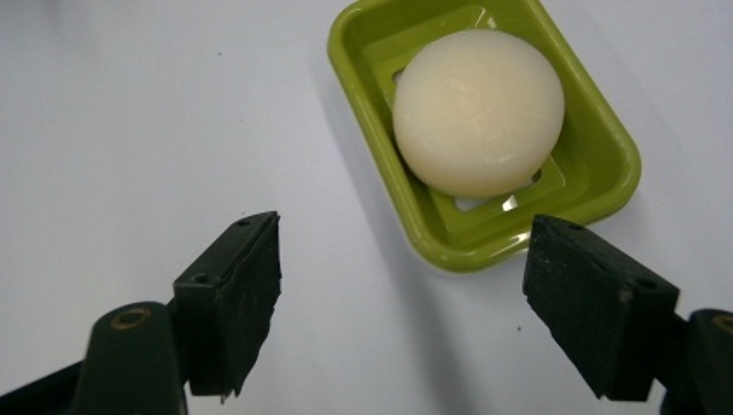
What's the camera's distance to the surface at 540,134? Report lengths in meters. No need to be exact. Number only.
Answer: 0.13
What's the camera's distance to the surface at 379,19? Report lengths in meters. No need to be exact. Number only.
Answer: 0.17
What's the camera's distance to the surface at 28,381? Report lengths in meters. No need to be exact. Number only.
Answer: 0.17
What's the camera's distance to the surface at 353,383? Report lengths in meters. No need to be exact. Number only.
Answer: 0.16
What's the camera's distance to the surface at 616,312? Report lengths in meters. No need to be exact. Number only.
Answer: 0.07
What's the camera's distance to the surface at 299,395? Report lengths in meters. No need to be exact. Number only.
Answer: 0.16
